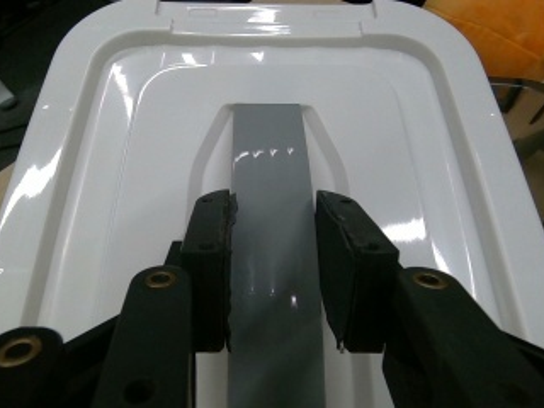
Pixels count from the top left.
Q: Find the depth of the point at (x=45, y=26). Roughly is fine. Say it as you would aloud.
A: One hundred eighty-one centimetres
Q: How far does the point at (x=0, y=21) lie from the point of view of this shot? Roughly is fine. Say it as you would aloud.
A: One hundred eighty-three centimetres
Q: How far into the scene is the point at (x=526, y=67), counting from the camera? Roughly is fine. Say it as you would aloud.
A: Thirty-eight centimetres
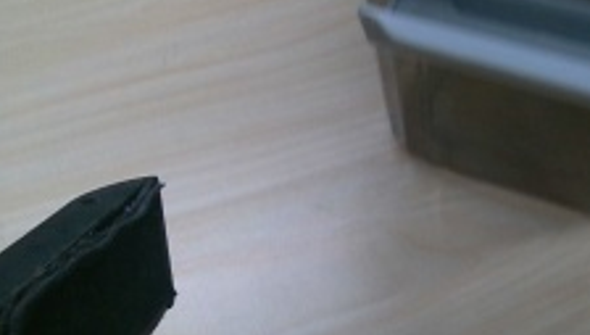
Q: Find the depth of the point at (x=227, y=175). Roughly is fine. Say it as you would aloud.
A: Twenty-five centimetres
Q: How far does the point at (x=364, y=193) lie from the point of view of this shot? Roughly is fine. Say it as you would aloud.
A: Twenty-three centimetres
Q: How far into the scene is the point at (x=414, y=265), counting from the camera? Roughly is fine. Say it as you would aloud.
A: Twenty-one centimetres
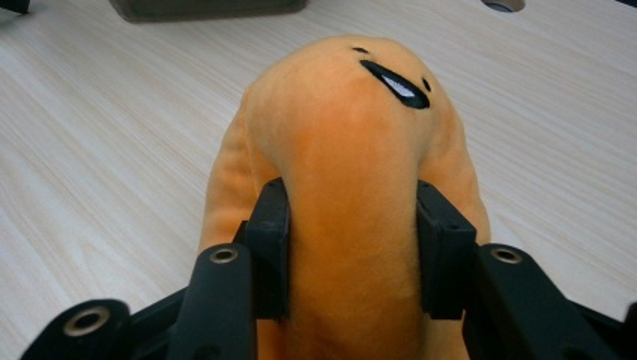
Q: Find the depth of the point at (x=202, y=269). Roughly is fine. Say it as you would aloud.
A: Six centimetres
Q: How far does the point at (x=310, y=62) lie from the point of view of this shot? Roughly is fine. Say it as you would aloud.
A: Eight centimetres
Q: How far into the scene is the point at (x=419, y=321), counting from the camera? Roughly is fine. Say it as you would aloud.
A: Eight centimetres
